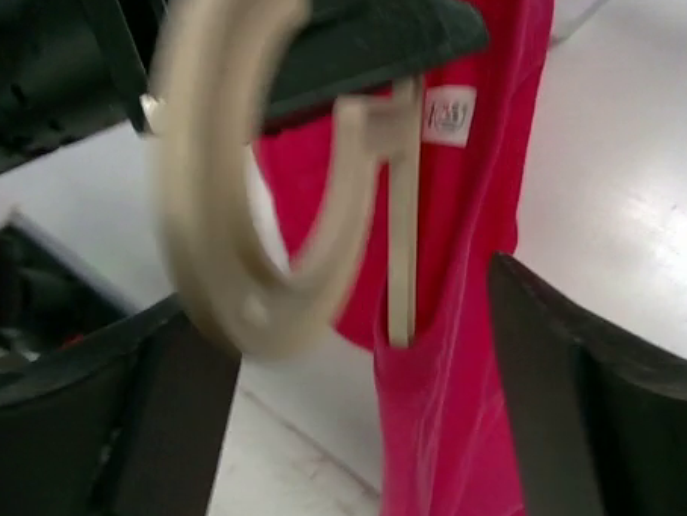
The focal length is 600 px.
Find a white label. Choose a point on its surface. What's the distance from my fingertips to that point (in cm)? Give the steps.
Where the fingertips would meet: at (367, 271), depth ~ 14.9 cm
White label: at (448, 106), depth ~ 19.3 cm
Forward = object depth - fingertip depth = 19.3 - 14.9 = 4.4 cm
Right of the fingertips ~ 2.4 cm
Down from the fingertips ~ -4.7 cm
Straight-line distance = sqrt(forward**2 + right**2 + down**2) = sqrt(4.4**2 + 2.4**2 + (-4.7)**2) = 6.9 cm
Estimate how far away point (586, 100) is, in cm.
47.0
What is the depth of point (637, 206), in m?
0.439
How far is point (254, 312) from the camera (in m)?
0.092
